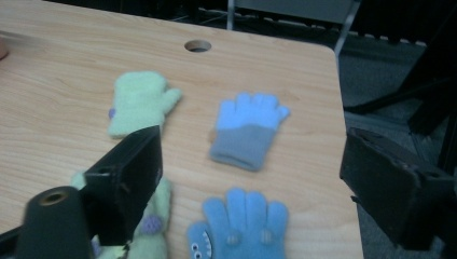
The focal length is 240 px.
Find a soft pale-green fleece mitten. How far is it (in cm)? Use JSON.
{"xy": [148, 245], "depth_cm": 18.0}
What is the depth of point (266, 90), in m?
0.350
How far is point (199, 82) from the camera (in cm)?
35.4
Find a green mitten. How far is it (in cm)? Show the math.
Pixel: (144, 100)
Edge pixels: (113, 104), (175, 104)
Size in pixels = 175 - 113 = 62 px
Physical size ≈ 7.4 cm
Distance = focal length · physical size / size in pixels = 240 · 7.4 / 62 = 28.6 cm
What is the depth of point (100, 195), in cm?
6.3
